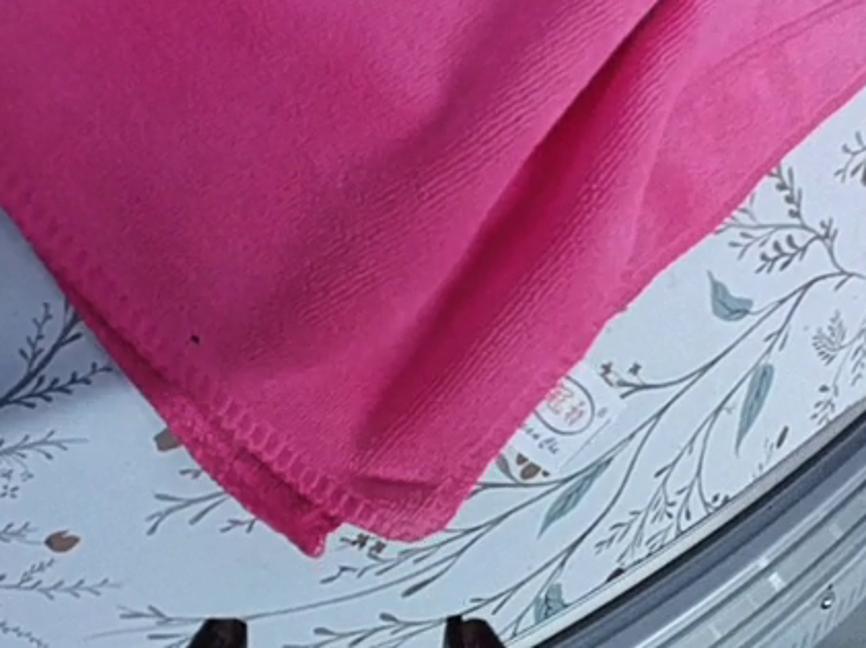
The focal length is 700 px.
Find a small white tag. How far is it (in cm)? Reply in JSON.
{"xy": [576, 410], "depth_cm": 18.1}
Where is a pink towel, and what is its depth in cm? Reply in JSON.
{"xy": [352, 101], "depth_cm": 13.2}
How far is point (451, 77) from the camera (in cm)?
13.2
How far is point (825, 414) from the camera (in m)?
0.23
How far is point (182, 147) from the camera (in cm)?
12.5
